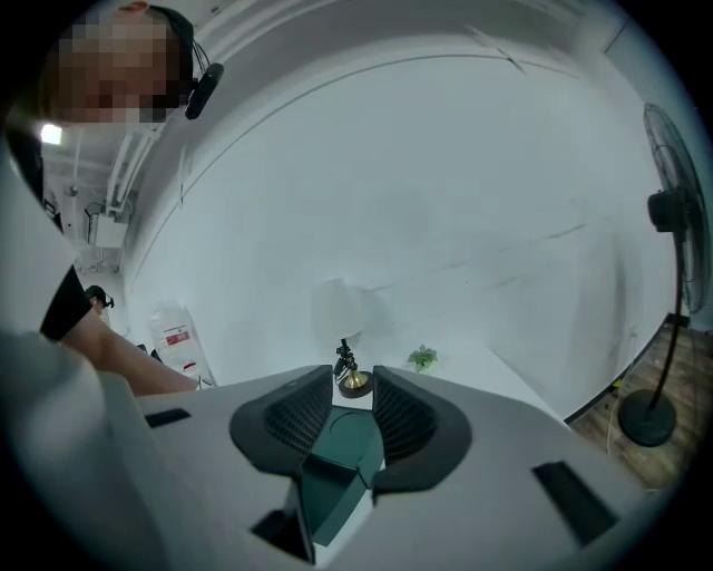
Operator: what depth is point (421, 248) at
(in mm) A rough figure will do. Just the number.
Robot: 552
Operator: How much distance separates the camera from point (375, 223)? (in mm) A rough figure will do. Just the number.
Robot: 588
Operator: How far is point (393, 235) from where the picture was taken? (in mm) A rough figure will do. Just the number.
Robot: 575
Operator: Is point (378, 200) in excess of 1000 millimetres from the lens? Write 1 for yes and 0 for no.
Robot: 0
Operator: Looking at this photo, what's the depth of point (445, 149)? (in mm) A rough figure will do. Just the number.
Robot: 501
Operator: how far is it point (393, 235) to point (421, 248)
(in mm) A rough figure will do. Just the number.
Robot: 106
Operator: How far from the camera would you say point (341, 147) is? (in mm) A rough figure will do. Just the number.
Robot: 603
